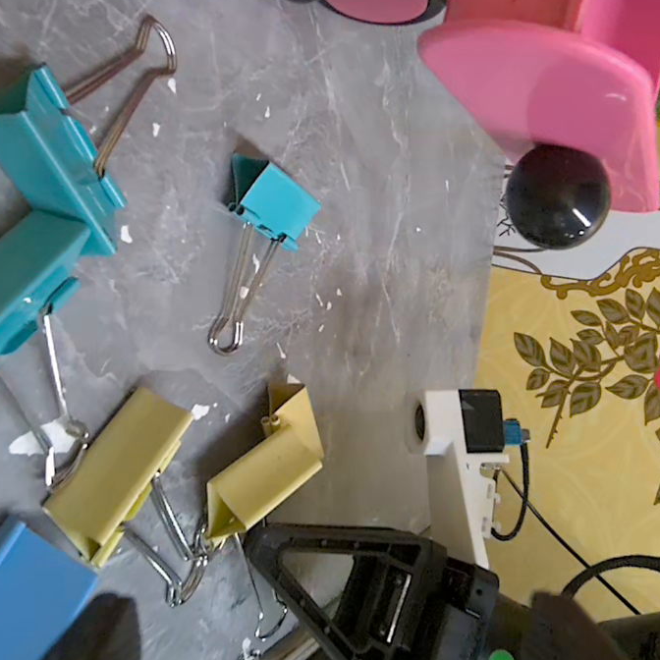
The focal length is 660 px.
Q1. the yellow clip at (x=97, y=500) broader than 40 millimetres
(Y/N)
A1. N.

Q2. Camera-to-yellow clip at (x=97, y=500) range (mm)?
A2. 218 millimetres.

